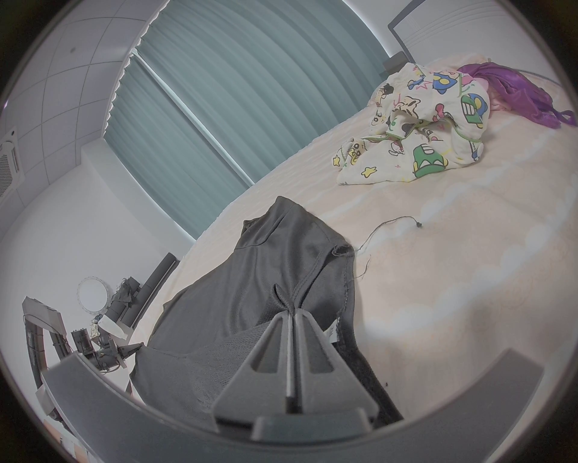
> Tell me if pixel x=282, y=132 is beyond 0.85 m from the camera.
yes
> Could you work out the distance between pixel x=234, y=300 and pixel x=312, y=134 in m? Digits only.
1.50
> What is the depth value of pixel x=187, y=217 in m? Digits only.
2.11
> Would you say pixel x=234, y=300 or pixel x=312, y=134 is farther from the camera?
pixel x=312, y=134
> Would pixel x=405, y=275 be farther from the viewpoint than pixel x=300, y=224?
no
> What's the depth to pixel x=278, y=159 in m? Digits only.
1.47
